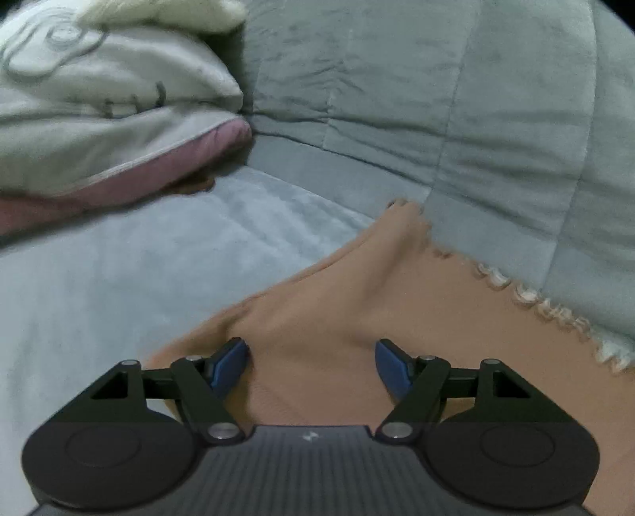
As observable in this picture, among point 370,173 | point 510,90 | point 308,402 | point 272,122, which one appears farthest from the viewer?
point 272,122

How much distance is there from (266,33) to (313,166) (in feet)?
0.73

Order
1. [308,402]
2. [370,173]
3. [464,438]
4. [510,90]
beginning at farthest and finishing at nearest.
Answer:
[370,173], [510,90], [308,402], [464,438]

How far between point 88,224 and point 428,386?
0.30 metres

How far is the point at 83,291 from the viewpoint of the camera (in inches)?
6.41

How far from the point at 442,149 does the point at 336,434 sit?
0.26 m

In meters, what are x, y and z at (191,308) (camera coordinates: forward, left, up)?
(0.174, 0.075, -0.021)

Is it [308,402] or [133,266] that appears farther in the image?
[133,266]

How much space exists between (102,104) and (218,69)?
15.9 centimetres

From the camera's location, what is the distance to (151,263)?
0.655 ft

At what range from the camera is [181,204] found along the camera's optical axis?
27.7 cm

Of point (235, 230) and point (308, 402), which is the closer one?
point (308, 402)

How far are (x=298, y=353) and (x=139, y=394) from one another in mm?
95

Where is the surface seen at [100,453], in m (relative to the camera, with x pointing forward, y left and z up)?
(0.042, 0.045, -0.038)

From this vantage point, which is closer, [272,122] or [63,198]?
[63,198]

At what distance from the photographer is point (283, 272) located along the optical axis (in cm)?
21.7

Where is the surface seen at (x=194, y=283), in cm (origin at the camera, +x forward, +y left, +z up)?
(19.2, 8.0, -0.6)

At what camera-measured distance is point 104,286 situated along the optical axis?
6.76 inches

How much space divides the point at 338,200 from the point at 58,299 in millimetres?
280

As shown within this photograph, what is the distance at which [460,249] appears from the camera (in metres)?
0.26

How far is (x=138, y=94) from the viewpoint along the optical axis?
238 millimetres

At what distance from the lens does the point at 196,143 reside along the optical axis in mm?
295

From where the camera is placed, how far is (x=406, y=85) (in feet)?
0.77
